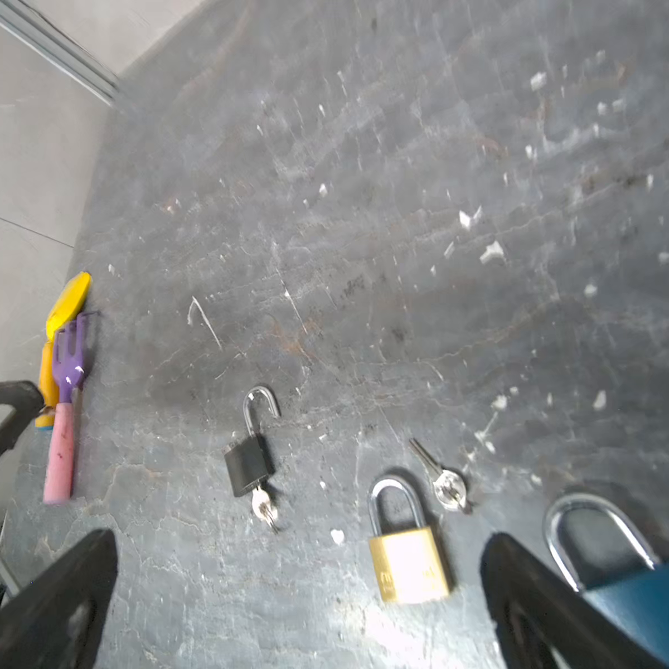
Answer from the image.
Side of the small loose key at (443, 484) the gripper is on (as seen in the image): left
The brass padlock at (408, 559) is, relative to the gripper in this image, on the right.
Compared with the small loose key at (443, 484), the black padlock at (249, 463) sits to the left in the photo.
